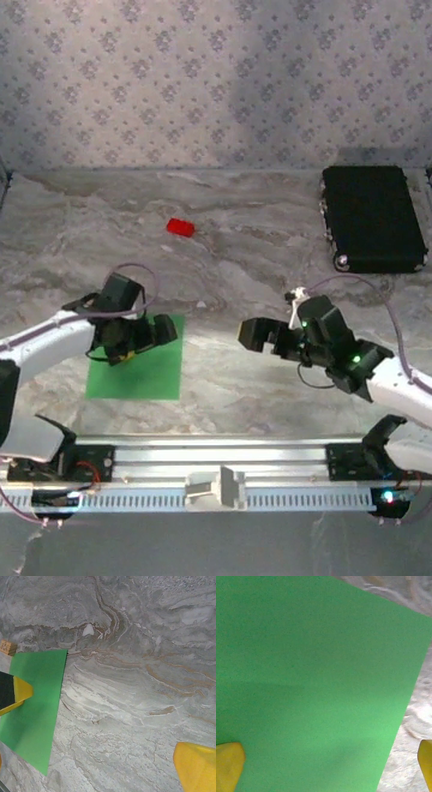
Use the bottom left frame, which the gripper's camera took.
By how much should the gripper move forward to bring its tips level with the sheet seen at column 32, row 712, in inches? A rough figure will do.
8
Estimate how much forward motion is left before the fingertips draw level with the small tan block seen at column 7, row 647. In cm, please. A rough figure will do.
33
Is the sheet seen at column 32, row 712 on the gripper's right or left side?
left
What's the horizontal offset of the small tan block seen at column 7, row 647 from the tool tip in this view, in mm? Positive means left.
175
